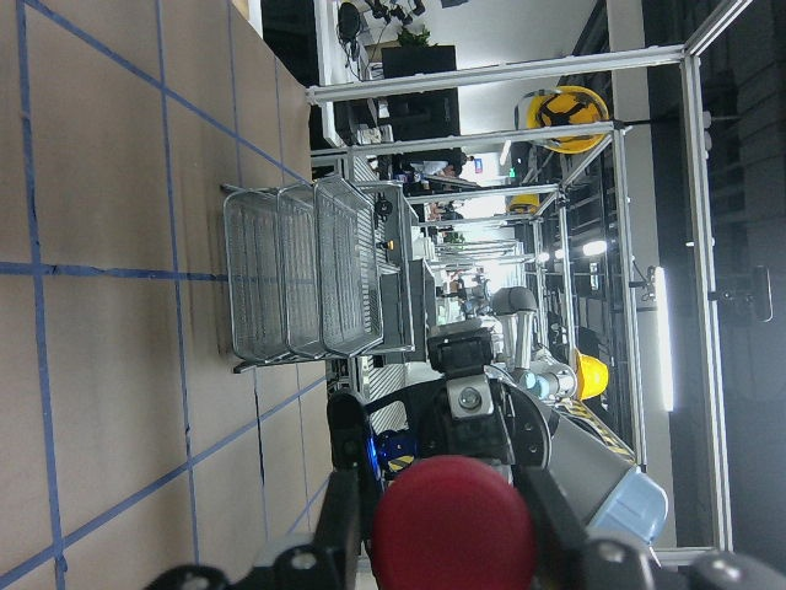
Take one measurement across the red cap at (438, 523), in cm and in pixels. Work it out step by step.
Physical span ≈ 3.9 cm
Edges: (373, 523), (531, 523)
Span in the image = 531 - 373 = 158 px
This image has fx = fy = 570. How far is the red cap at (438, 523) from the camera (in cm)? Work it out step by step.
Depth = focal length × physical span / span in the image = 570 × 3.9 / 158 = 14.1 cm
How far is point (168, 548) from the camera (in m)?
0.667
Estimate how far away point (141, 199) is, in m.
0.660
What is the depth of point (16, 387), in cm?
45.9
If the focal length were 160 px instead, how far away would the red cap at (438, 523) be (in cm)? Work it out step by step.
Depth = focal length × physical span / span in the image = 160 × 3.9 / 158 = 3.9 cm
